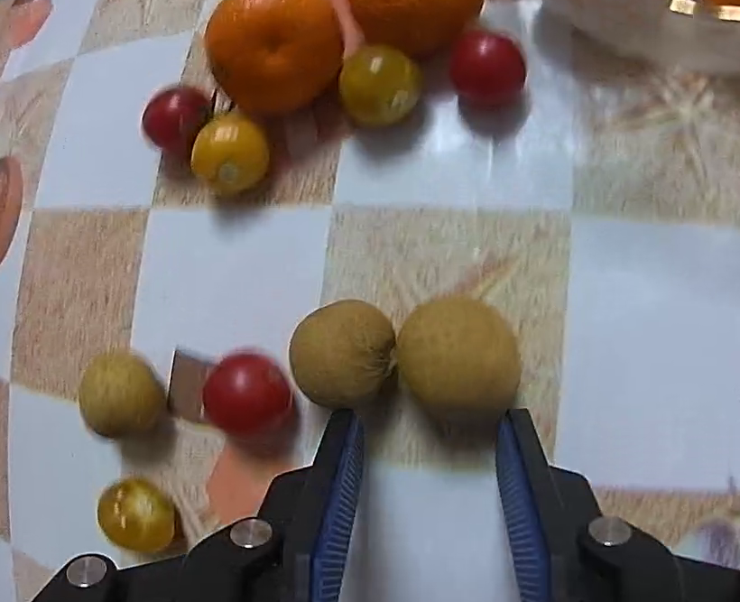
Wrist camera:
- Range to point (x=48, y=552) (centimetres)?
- 16.6cm.
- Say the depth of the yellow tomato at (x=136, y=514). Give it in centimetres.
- 13.6cm.
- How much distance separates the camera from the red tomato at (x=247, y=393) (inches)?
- 5.1in.
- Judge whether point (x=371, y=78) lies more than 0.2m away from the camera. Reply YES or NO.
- NO.
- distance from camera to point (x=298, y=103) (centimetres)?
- 14.4cm.
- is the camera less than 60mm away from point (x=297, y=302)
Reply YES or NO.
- NO.
